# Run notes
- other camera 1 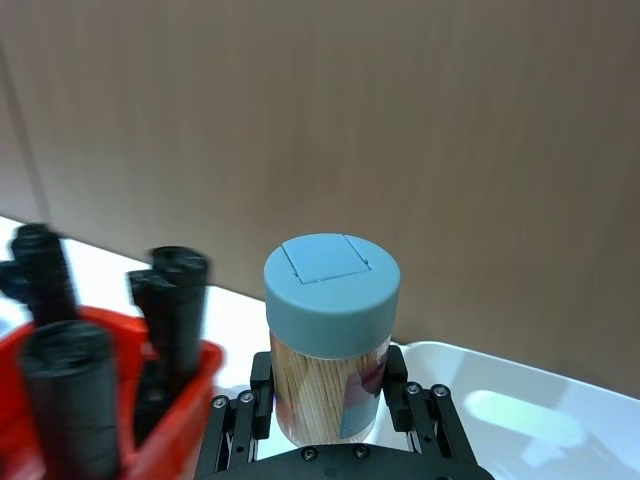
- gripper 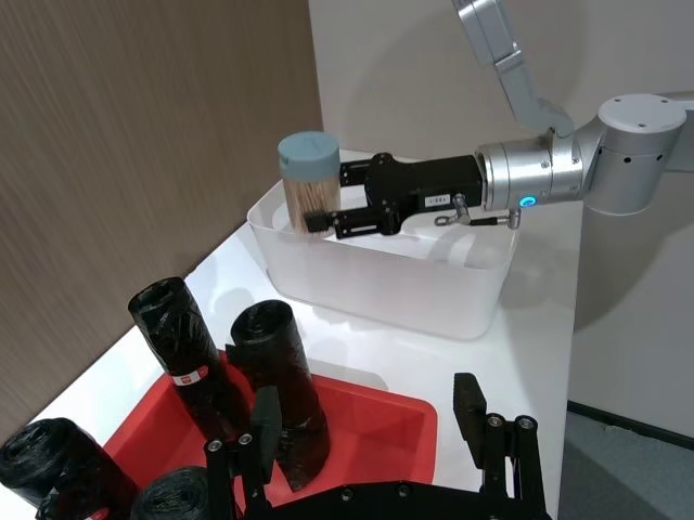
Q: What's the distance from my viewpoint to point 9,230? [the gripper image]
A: 39.0 cm
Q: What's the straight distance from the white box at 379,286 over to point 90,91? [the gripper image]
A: 35.7 cm
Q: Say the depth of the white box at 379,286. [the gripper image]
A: 45.6 cm
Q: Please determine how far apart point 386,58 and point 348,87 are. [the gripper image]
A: 9.2 cm
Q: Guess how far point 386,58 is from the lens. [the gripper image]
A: 72.2 cm
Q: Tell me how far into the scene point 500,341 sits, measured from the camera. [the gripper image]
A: 46.4 cm
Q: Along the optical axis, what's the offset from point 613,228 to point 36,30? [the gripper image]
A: -34.7 cm
